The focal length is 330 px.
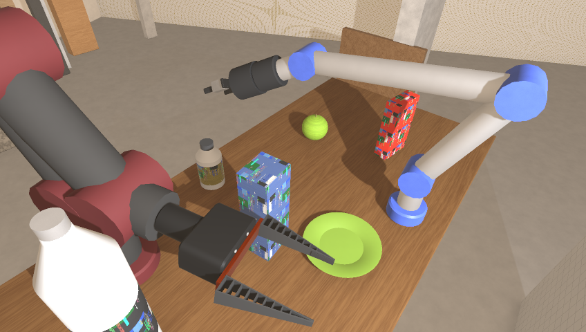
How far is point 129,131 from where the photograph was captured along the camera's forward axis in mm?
2009

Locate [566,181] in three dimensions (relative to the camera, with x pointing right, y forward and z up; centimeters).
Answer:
(147.4, 180.2, -8.4)

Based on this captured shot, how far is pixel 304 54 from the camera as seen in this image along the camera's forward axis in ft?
2.29

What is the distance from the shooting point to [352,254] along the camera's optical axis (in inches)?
26.36

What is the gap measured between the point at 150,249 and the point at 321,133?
0.52 metres

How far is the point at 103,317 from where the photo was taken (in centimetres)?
38.4

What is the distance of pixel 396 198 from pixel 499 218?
3.725 ft

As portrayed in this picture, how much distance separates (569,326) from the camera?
2.698 feet

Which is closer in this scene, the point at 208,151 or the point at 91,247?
the point at 91,247

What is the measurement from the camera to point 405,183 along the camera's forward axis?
67.4cm

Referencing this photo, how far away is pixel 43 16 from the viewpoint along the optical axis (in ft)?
7.41

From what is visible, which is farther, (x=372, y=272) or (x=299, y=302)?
(x=372, y=272)

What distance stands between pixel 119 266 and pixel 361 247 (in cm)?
45.5

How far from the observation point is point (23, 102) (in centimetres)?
39.1

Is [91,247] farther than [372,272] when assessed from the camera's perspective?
No

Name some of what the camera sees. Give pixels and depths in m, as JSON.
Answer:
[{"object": "box", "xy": [265, 196], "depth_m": 0.539}, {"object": "bottle", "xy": [87, 278], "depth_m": 0.349}, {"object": "plate", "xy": [344, 244], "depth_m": 0.688}]

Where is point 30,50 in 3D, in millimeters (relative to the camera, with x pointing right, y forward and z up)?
(-310, 395, 136)

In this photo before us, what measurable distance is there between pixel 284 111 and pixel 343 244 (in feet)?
1.75
